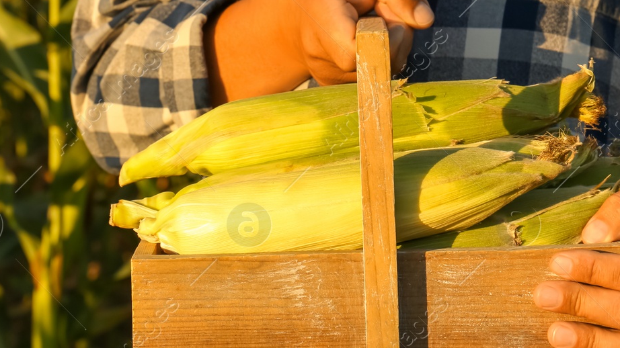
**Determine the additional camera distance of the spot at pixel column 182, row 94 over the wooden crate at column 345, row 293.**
0.220m

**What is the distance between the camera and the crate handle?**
0.604m

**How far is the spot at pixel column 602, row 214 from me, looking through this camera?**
0.662m

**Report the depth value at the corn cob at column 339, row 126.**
0.665m

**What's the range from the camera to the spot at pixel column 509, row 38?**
0.874m

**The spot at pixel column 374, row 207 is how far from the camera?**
0.604m

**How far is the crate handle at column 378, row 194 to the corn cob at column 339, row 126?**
0.075m

